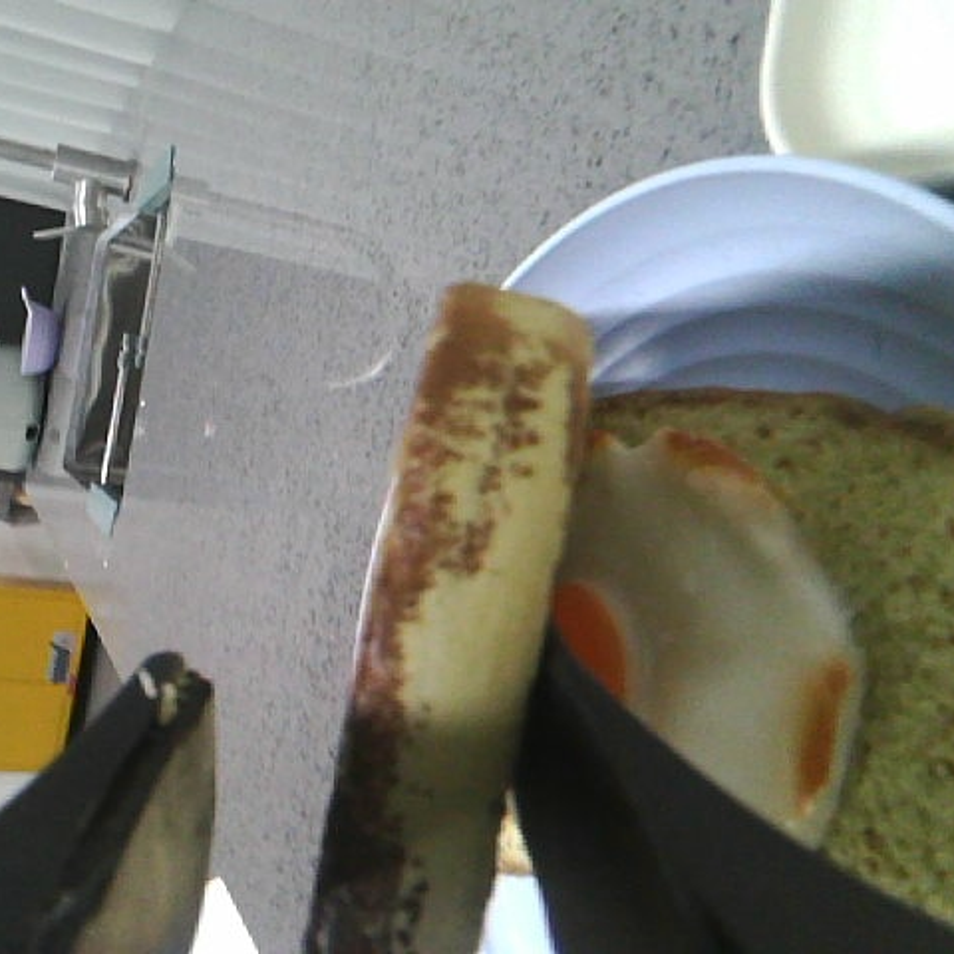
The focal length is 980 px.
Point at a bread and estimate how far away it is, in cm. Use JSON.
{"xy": [470, 595], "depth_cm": 9.4}
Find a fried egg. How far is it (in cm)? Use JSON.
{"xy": [698, 617], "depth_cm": 16.0}
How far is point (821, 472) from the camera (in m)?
0.151
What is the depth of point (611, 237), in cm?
21.1
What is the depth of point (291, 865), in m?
0.378
